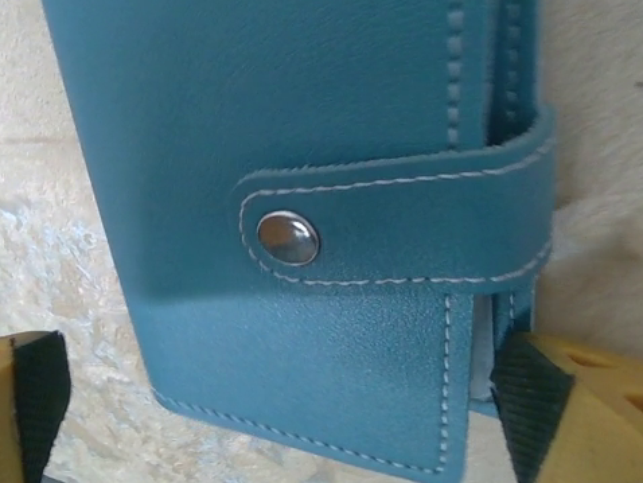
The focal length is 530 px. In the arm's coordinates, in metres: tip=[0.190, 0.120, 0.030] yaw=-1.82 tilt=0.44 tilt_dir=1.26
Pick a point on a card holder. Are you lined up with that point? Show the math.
Card holder: at (295, 116)
Spot straight below the gripper: (280, 356)
Offset right in the picture ≈ 0.002 m
Offset up in the picture ≈ 0.046 m
Picture right, in the arm's axes = (cos(yaw), sin(yaw)) = (cos(-1.82), sin(-1.82)) = (-0.247, -0.969)
Picture up, in the arm's axes = (-sin(yaw), cos(yaw)) = (0.969, -0.247)
Move = offset right · picture right + offset up · picture up = 0.002 · (-0.247, -0.969) + 0.046 · (0.969, -0.247) = (0.044, -0.013) m
New position = tip + move = (0.190, 0.120) + (0.044, -0.013) = (0.234, 0.107) m
Distance to move = √(0.044² + (-0.013)²) = 0.046 m
Lined up (within 0.02 m)? 0.046 ≥ 0.02, so no
